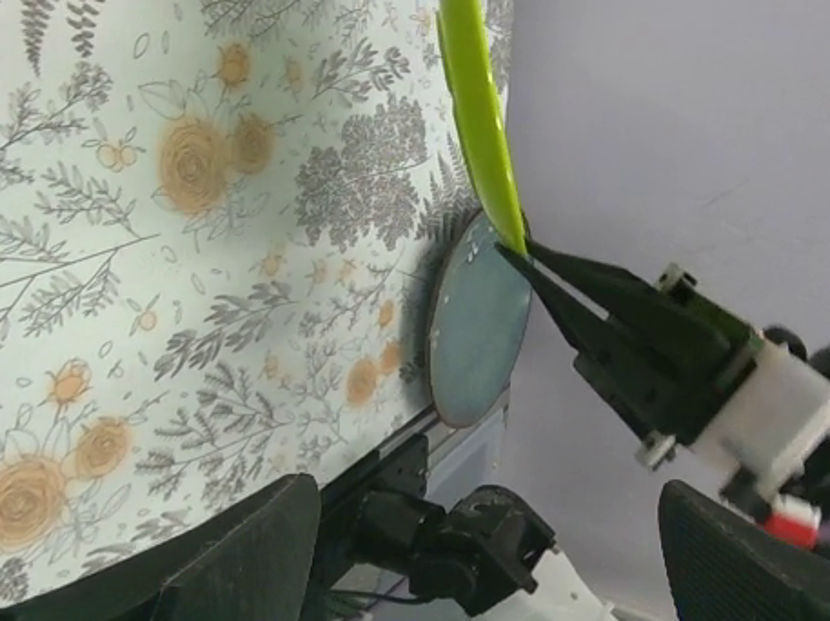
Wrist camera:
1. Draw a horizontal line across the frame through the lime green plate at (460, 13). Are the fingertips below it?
yes
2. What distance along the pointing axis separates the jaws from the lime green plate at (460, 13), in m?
0.215
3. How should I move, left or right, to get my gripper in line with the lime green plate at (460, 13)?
left
